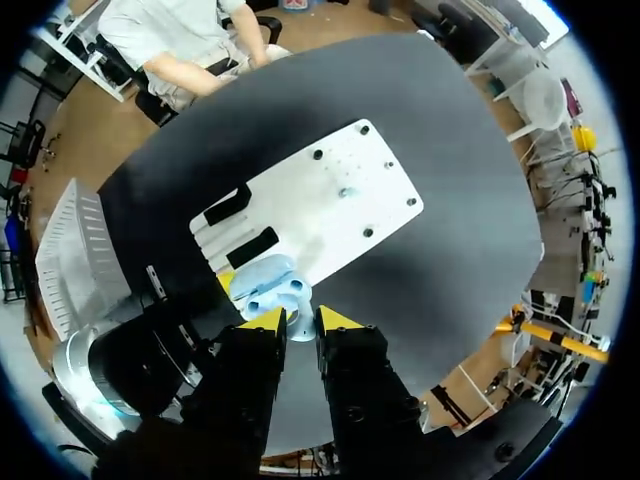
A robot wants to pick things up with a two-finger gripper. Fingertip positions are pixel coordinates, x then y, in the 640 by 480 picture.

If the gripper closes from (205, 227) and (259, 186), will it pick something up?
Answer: Yes

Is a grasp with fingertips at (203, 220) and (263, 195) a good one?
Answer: Yes

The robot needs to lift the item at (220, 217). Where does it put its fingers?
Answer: [[224, 193], [239, 221]]

